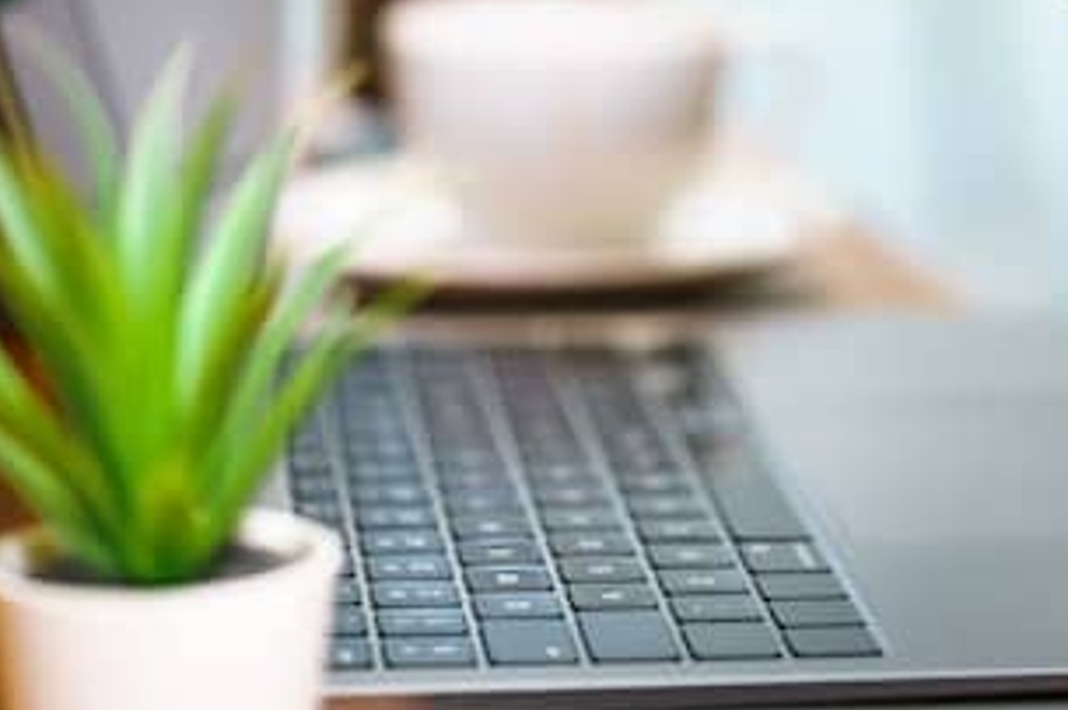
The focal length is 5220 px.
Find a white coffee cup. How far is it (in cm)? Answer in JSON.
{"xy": [555, 99], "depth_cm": 125.0}
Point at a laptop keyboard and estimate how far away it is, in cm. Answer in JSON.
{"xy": [562, 515], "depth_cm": 102.3}
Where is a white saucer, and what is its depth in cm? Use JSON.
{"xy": [488, 264], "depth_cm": 125.5}
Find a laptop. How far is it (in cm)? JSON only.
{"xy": [737, 484], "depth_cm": 105.8}
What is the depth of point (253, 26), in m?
1.227
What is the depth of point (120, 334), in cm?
80.0
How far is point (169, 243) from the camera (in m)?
0.812
